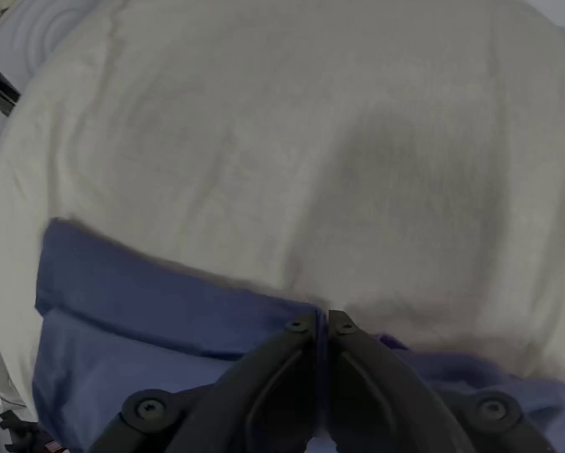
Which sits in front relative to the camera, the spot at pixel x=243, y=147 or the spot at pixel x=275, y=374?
The spot at pixel x=275, y=374.

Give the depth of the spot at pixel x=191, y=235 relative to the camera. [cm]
14.1 cm.

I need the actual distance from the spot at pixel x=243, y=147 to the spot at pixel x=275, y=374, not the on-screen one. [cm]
12.7 cm.

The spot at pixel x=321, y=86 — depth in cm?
14.9 cm.

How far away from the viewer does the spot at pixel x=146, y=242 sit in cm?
14.6 cm.

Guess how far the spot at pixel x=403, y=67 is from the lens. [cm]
14.3 cm.

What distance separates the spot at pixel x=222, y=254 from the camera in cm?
13.5 cm.

